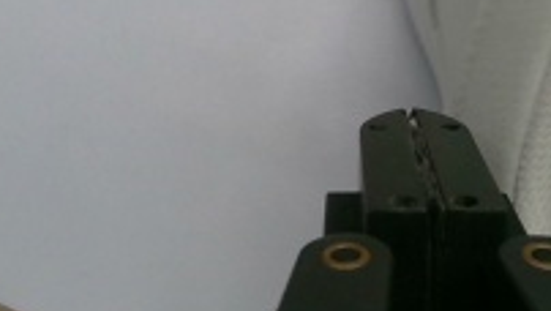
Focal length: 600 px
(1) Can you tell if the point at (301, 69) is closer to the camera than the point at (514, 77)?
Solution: Nope
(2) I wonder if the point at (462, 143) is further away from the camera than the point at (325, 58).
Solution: Nope
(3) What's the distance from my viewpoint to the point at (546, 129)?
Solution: 3.6 inches
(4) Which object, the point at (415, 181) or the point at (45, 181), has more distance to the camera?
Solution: The point at (45, 181)
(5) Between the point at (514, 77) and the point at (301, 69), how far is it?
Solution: 4.9 inches
